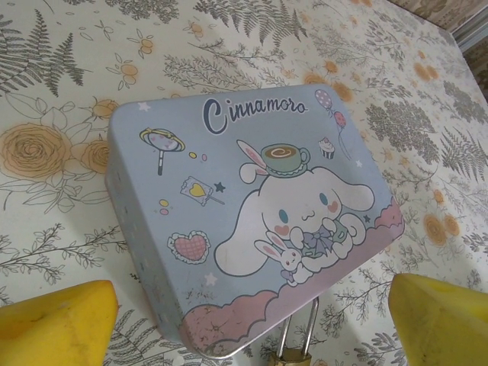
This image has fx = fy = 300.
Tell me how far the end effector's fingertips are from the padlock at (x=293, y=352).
Approximately 136 mm.
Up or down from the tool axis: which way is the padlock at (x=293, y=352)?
Down.
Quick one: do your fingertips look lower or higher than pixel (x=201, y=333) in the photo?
Higher.
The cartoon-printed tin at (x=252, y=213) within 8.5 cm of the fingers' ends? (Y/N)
Y.
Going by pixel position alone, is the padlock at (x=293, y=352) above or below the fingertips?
Below.
